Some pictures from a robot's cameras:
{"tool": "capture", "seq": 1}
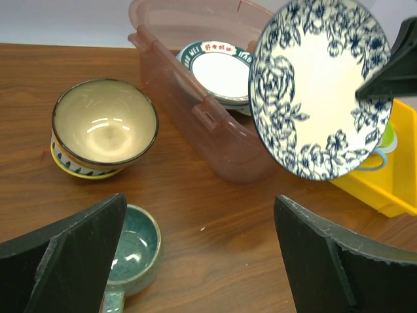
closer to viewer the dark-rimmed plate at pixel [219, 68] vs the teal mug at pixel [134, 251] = teal mug
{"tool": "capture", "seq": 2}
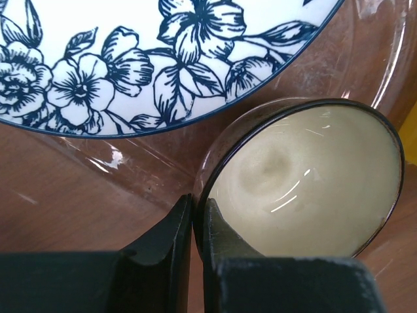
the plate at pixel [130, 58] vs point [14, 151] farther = point [14, 151]
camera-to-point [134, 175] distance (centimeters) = 20.6
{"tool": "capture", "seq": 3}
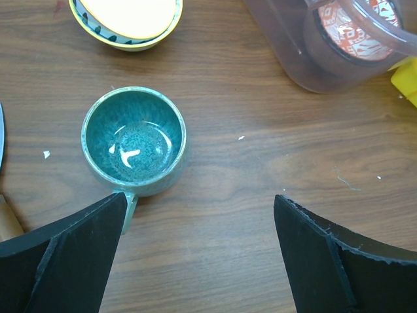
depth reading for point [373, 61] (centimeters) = 28.9
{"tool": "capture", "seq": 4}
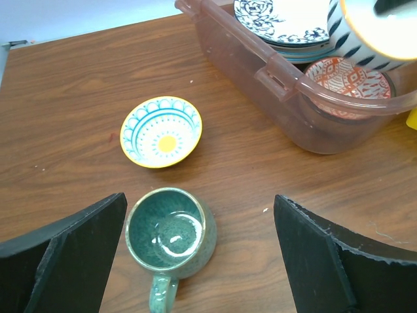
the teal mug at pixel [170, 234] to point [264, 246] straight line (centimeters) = 12.8
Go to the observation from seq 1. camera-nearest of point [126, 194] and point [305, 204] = point [126, 194]
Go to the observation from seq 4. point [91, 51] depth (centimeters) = 55.0
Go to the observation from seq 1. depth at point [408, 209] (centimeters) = 46.9
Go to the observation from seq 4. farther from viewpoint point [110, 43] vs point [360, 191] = point [110, 43]
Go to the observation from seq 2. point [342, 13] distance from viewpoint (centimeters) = 17.7
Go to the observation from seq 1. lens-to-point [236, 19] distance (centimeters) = 59.9
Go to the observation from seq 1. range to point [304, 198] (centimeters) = 50.0
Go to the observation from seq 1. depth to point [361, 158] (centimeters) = 32.7
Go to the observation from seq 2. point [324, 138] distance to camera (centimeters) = 17.1
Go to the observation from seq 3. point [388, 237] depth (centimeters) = 34.8
